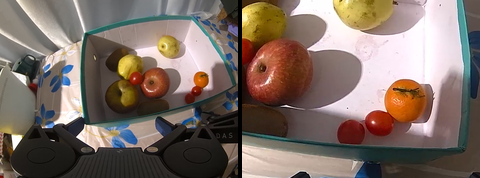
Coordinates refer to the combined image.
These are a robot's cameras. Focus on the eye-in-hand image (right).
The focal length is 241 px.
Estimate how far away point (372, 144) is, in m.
0.23
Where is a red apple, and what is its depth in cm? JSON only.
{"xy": [279, 73], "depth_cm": 19.2}
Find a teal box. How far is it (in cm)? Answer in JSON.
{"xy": [461, 61], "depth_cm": 16.1}
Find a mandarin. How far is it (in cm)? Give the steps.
Pixel: (405, 100)
Edges: (390, 85), (421, 115)
Span in the image = √((421 − 390)² + (115 − 85)²) = 43 px
Actual span ≈ 4.0 cm
Distance from the camera = focal length × actual span / span in the image = 241 × 4.0 / 43 = 22.4 cm
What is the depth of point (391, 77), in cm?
26.1
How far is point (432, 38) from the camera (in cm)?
26.0
